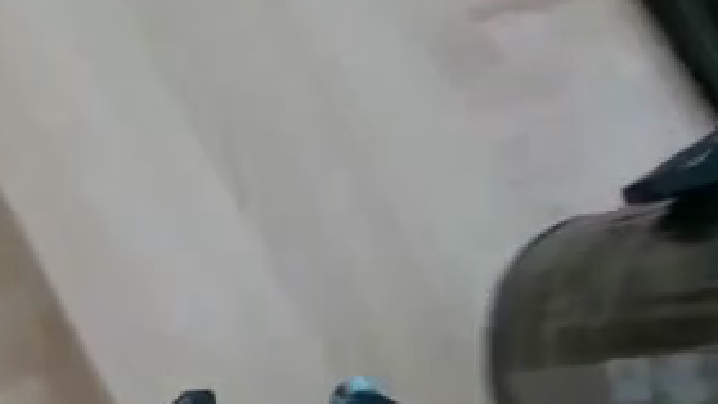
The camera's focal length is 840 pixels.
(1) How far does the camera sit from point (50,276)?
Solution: It's about 0.263 m away.
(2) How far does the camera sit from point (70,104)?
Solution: It's about 0.288 m away.
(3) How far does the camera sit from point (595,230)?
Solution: It's about 0.205 m away.
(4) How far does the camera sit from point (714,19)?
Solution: It's about 0.709 m away.
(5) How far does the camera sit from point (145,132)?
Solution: It's about 0.298 m away.
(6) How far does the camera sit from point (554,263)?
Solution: It's about 0.208 m away.
